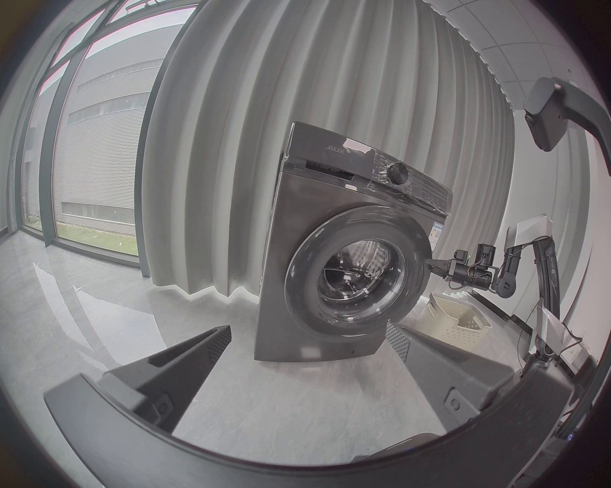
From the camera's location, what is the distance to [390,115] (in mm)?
730

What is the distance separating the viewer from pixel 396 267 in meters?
0.523

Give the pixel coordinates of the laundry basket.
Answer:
(455, 318)

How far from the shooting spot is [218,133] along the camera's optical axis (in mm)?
603

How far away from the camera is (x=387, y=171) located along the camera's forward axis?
1.256 ft

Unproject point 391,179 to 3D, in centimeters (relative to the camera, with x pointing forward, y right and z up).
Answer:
(38.7, 22.5, 16.7)

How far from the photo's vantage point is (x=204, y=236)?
75.7cm

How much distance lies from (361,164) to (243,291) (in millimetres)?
936

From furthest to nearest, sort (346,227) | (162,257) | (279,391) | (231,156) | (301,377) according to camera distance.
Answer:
(162,257), (231,156), (301,377), (279,391), (346,227)

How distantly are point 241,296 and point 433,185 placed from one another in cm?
108.6

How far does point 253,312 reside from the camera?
863 millimetres

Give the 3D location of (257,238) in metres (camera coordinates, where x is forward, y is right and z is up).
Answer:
(0.829, -0.246, 0.026)

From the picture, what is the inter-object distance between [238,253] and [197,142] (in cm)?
57.3

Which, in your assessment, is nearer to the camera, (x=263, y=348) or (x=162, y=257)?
(x=263, y=348)

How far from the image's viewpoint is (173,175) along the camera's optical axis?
61.0 cm

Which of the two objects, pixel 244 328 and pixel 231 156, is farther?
pixel 244 328

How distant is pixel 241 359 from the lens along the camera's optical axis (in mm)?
577

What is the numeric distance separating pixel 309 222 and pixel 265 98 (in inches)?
25.12
